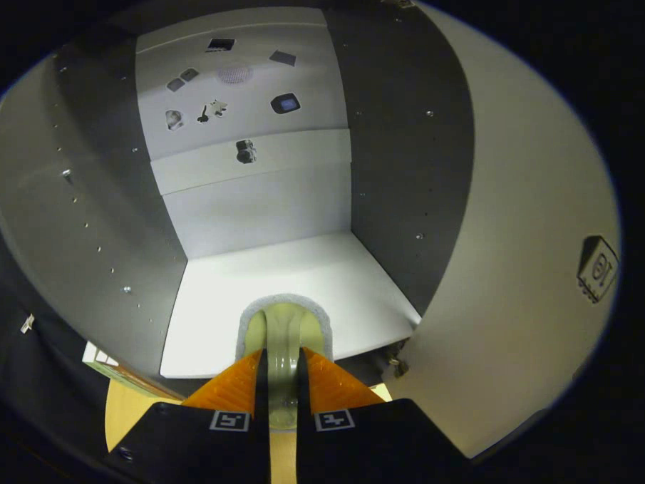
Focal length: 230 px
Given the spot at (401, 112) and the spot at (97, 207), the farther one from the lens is the spot at (401, 112).
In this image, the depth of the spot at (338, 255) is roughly 402 millimetres.
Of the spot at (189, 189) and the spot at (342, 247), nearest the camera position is the spot at (189, 189).
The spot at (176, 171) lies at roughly 308 millimetres from the camera.
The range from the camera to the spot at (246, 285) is 336 millimetres.
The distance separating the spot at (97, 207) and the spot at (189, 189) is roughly 187 millimetres.
